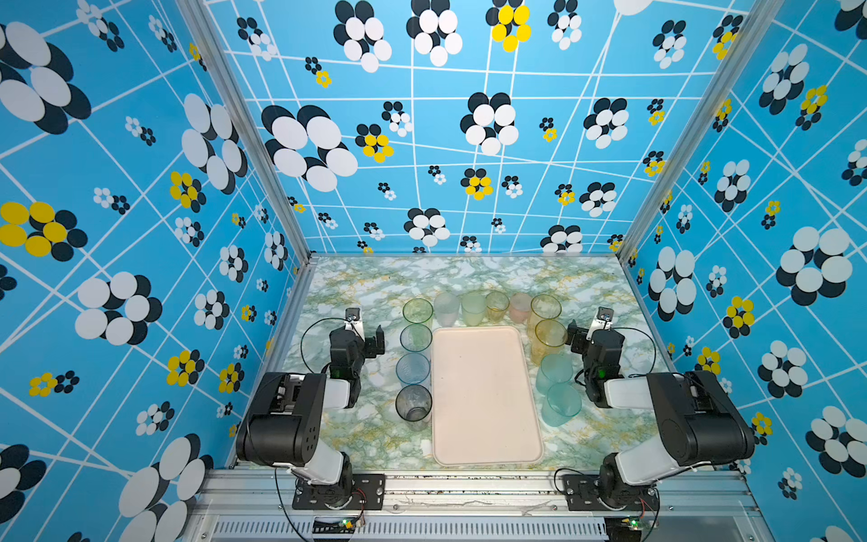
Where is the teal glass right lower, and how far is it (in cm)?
(560, 406), 87.3 cm
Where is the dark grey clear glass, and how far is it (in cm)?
(413, 407), 86.4 cm
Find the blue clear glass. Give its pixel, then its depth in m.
(414, 367), 0.864 m
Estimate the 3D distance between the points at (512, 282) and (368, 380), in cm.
56.6
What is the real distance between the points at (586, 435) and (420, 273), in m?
0.699
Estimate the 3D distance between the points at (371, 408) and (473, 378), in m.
0.287
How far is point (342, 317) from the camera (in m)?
1.062
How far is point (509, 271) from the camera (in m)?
1.178
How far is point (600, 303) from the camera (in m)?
1.088
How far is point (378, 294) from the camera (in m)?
1.117
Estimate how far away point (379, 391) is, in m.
0.908
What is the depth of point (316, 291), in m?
1.127
